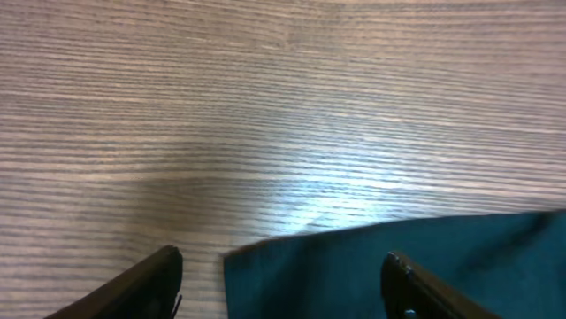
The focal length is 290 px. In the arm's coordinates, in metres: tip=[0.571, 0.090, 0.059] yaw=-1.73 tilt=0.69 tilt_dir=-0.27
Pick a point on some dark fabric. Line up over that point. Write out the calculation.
Dark fabric: at (297, 277)
Going straight down, the gripper lands at: (272, 248)
Offset right in the picture: about 0.014 m
Offset up in the picture: about -0.015 m
Picture right, in the arm's axes = (cos(yaw), sin(yaw)) = (cos(-1.73), sin(-1.73)) = (-0.159, -0.987)
Picture up, in the arm's axes = (-sin(yaw), cos(yaw)) = (0.987, -0.159)
Move = offset right * picture right + offset up * picture up = 0.014 * (-0.159, -0.987) + (-0.015) * (0.987, -0.159) = (-0.017, -0.011) m
New position = tip + move = (0.571, 0.090) + (-0.017, -0.011) = (0.554, 0.079) m
Length of the move = sqrt((-0.017)^2 + (-0.011)^2) = 0.02025 m
Lined up to begin with (within 0.02 m)? 0.02025 >= 0.02, so no
